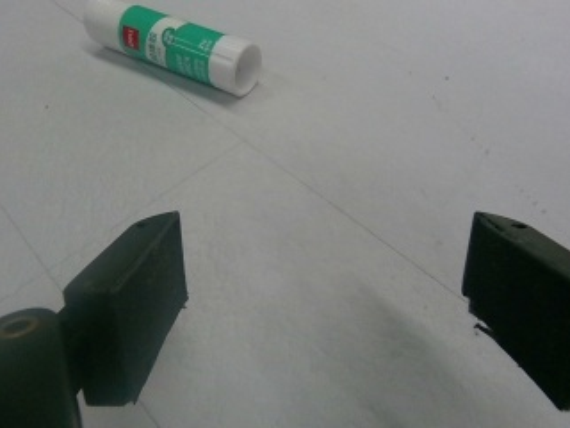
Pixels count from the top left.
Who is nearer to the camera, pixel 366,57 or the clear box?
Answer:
not found
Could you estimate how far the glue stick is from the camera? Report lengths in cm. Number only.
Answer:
18.5
